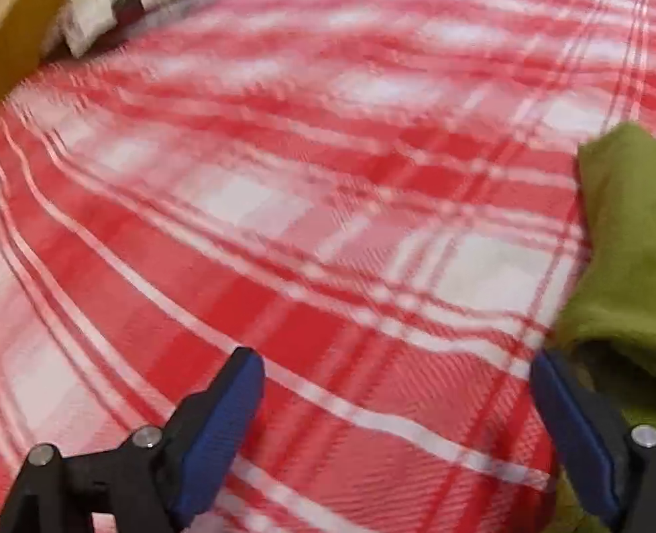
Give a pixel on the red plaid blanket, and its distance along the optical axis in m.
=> (306, 203), 0.238 metres
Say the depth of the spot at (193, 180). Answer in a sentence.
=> The distance between the lens and the spot at (193, 180) is 0.275 metres.
